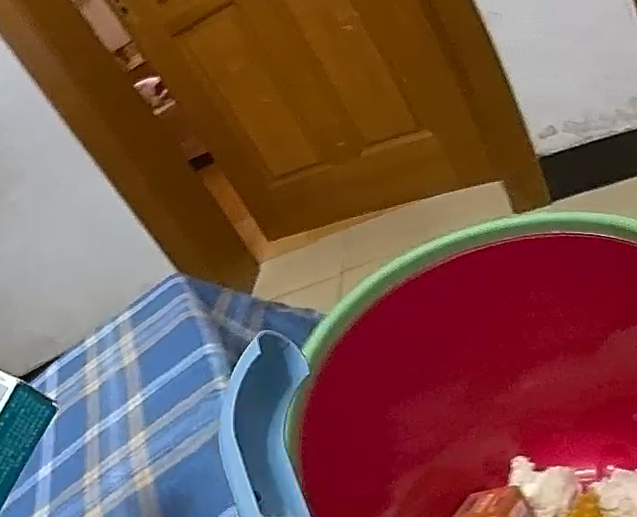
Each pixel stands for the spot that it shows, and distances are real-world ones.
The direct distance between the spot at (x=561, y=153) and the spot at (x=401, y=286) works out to 1089 mm.
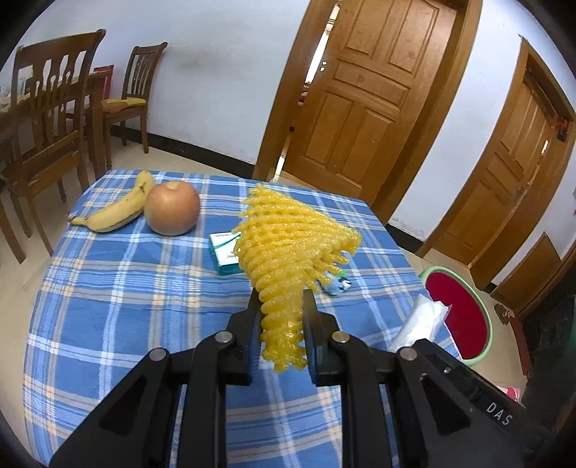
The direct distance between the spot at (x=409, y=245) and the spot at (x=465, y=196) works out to 566 mm.
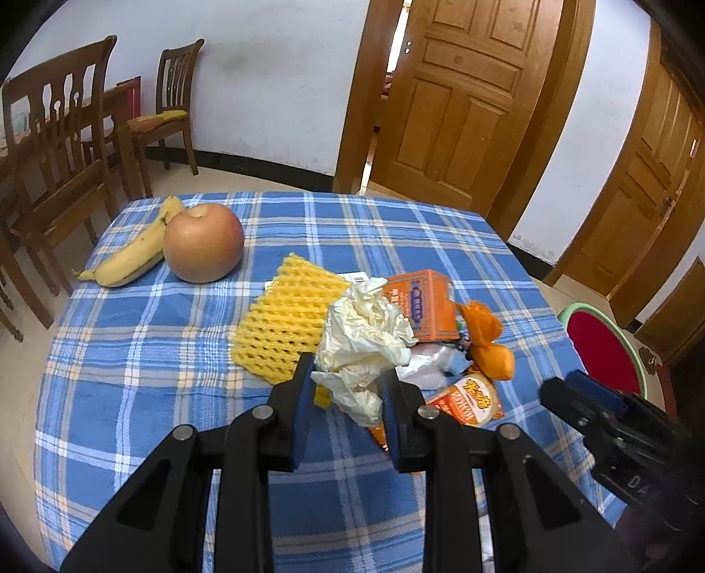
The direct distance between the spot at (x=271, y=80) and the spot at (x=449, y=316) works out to 1481 mm.
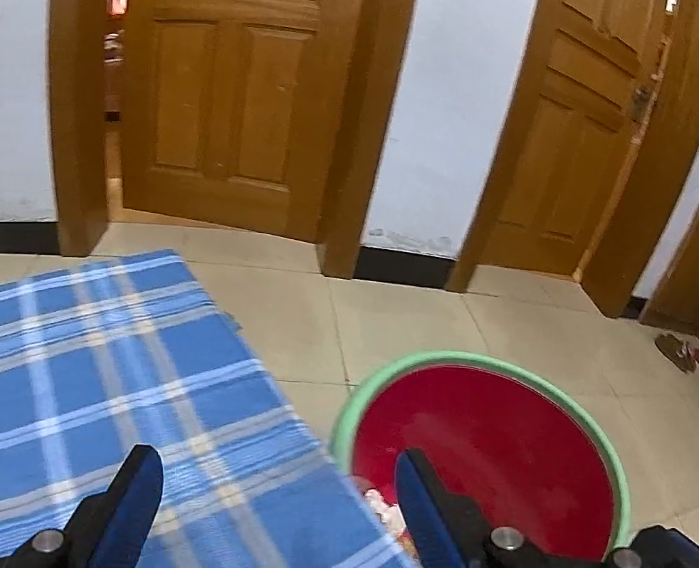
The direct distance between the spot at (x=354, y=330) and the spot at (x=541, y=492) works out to 921 mm.
